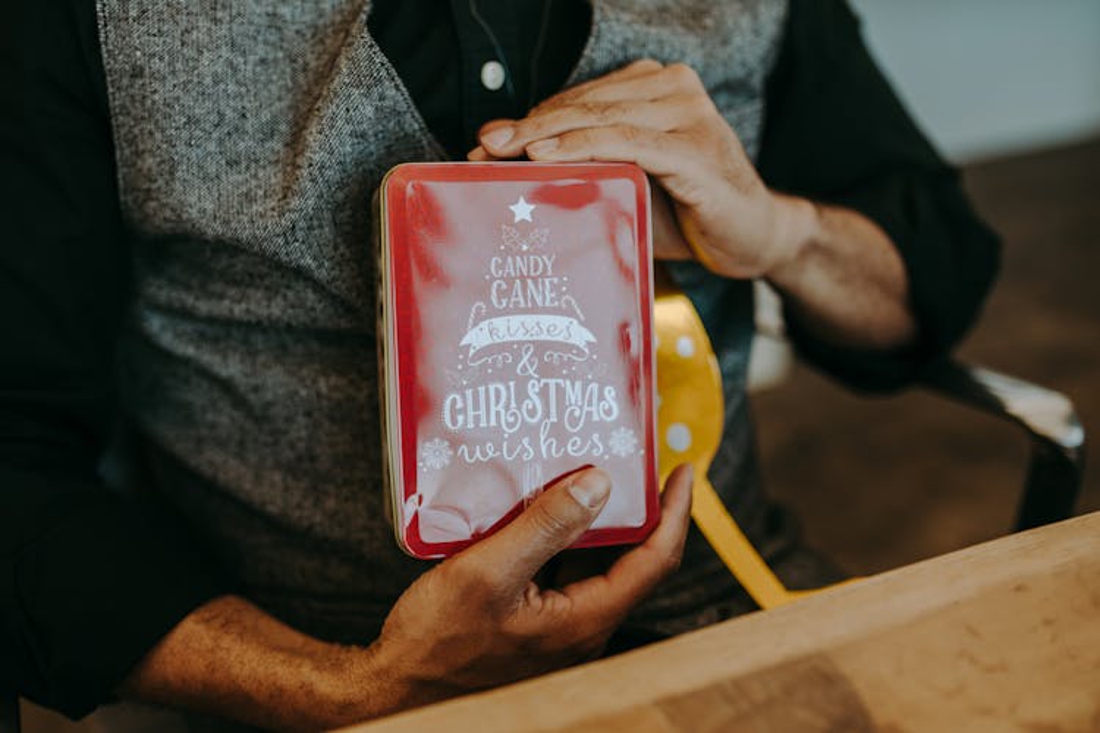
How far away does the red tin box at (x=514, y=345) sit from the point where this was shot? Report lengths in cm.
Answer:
Around 77.0 cm
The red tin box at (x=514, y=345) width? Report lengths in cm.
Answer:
Around 13.7 cm
